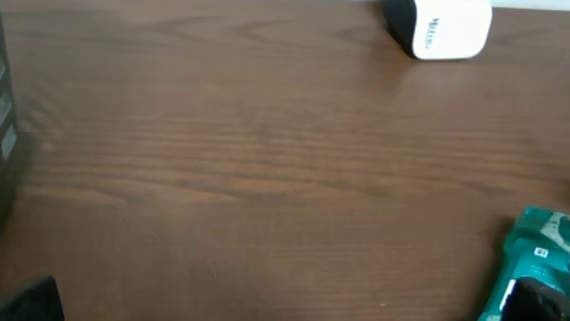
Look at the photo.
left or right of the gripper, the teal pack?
right

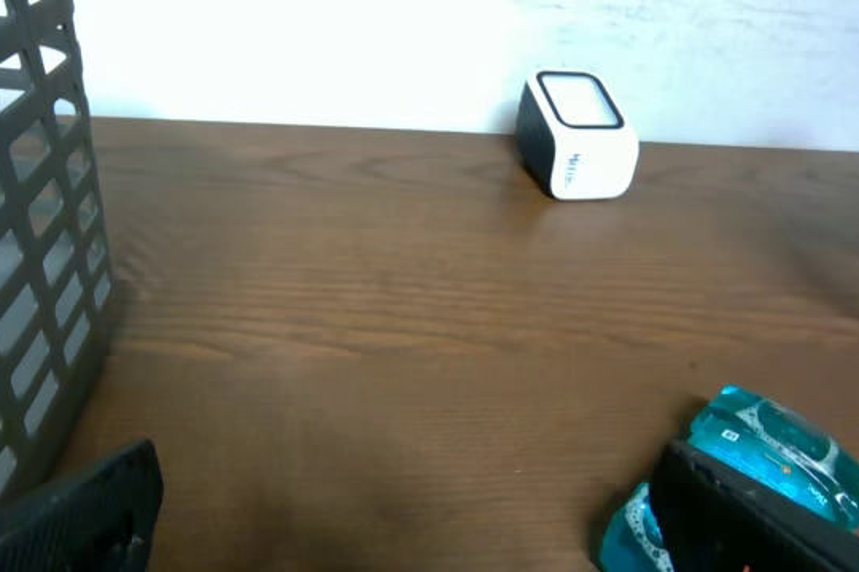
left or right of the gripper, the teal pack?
right

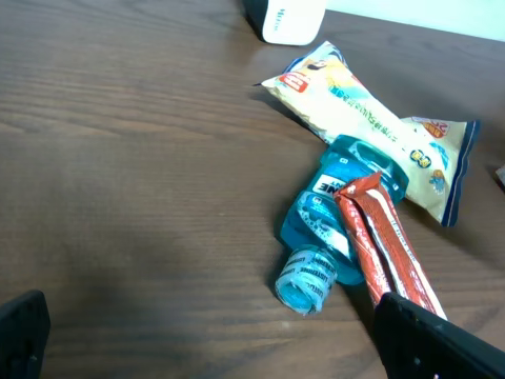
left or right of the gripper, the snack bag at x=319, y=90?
right

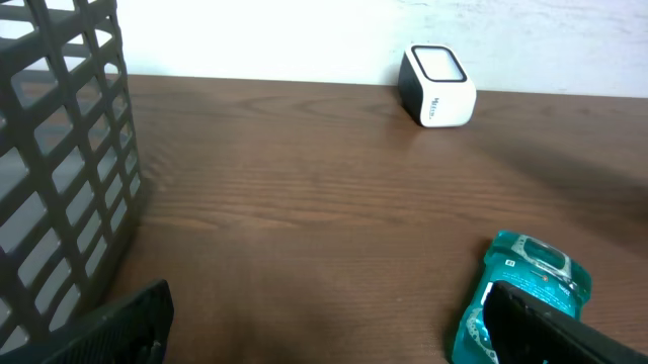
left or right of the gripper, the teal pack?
right

